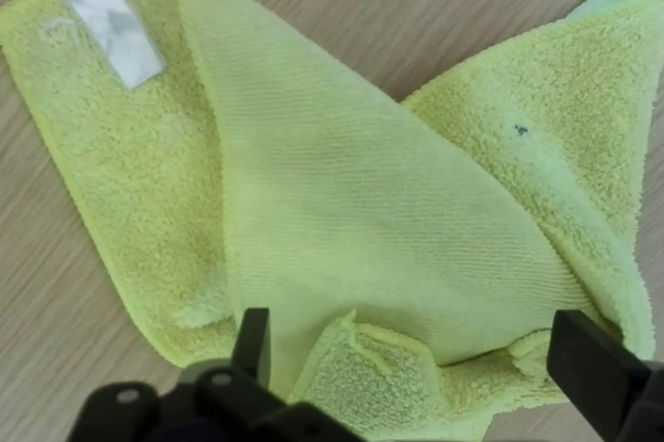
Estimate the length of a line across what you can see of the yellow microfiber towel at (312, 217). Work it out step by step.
True span ~ 23.6 cm
Edges: (82, 217), (637, 217)
Span in pixels = 637 - 82 = 555 px
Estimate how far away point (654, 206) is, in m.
0.243
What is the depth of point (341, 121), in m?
0.180
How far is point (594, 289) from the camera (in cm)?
19.2
